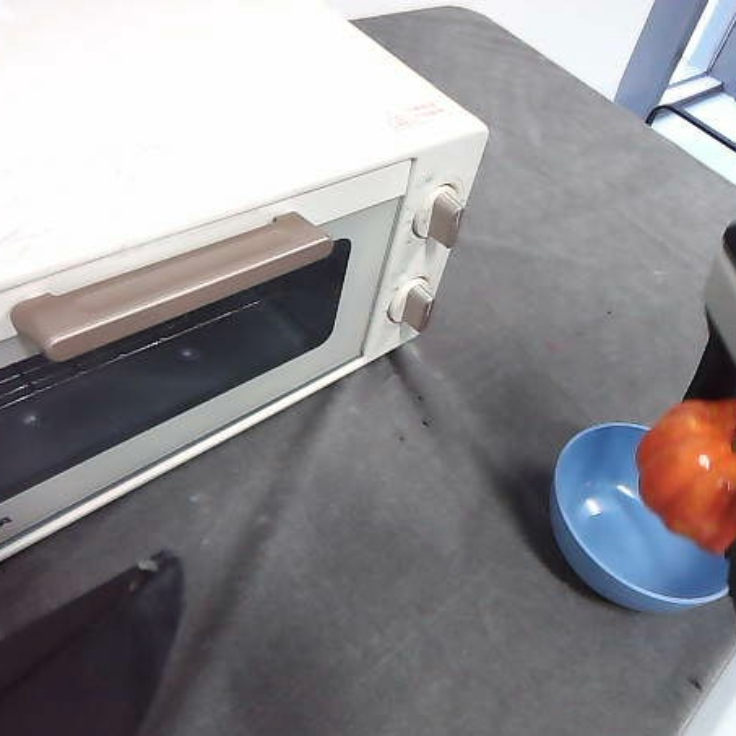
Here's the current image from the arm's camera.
For 'the gripper does not have the orange pumpkin on its ___ side' to be inaccurate in the camera view, which word goes in the blank, right or left?
A) right
B) left
A) right
A card covers exactly one half of the image, left or right. Which half must it be if the orange pumpkin is showing?
A) right
B) left
B) left
